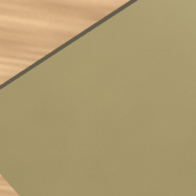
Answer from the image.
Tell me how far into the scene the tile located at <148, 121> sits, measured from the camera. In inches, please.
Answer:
5.5 inches
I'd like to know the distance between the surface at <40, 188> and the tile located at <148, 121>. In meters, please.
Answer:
0.048 meters
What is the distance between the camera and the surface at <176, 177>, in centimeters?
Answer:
15.1 centimeters
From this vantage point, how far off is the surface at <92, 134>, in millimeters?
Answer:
137 millimeters
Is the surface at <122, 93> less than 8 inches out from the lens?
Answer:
yep
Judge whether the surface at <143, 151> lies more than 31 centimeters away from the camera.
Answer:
nope
